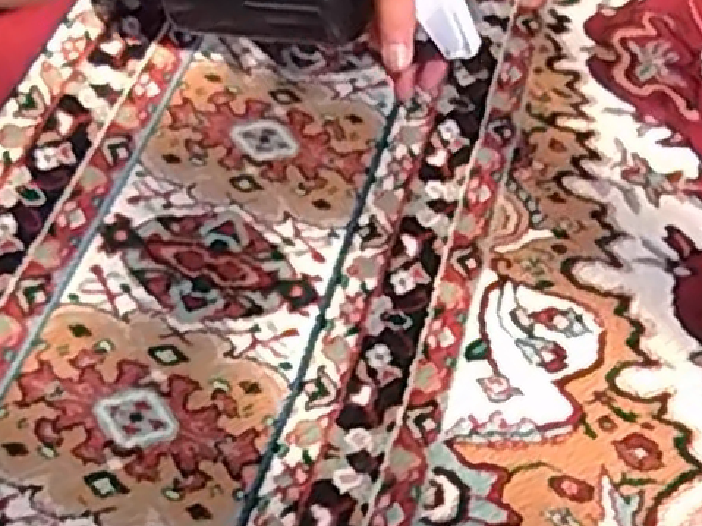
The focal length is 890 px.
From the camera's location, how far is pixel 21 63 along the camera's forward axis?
0.69m

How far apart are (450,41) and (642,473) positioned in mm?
312

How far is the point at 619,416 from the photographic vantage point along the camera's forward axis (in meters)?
0.62

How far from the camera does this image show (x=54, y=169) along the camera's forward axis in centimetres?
66.6

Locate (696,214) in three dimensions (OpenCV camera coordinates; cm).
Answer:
(27.8, -3.9, 72.4)

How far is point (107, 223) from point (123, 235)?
15 millimetres

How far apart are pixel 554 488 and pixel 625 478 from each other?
0.05m

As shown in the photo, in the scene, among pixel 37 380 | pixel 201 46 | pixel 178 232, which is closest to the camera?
pixel 37 380

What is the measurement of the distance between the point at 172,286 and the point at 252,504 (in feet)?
0.56

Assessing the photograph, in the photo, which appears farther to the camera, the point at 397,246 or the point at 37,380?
the point at 397,246

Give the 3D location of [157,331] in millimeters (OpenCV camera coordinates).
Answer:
(-135, 48, 618)

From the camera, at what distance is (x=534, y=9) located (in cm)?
83.9

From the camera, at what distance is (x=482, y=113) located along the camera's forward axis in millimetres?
760

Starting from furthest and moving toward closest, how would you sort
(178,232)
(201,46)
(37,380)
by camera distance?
1. (201,46)
2. (178,232)
3. (37,380)

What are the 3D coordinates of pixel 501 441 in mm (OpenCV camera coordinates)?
(101, 121, 602)

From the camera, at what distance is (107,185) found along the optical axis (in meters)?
0.68

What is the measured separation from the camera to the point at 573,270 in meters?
0.68

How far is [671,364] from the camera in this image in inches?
25.50

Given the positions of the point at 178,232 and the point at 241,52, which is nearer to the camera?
the point at 178,232

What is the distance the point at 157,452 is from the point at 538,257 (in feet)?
1.04

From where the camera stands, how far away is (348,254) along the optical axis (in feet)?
2.20

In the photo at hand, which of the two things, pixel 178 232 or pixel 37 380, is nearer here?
pixel 37 380
